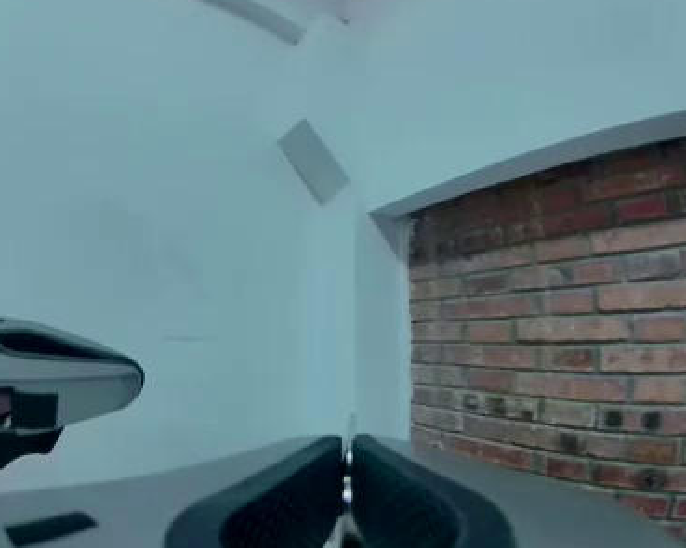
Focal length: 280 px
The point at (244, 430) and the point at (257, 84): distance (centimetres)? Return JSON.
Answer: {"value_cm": 100.8}
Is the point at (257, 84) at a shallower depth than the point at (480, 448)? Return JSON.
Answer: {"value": false}
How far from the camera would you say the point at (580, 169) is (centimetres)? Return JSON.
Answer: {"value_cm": 50.1}
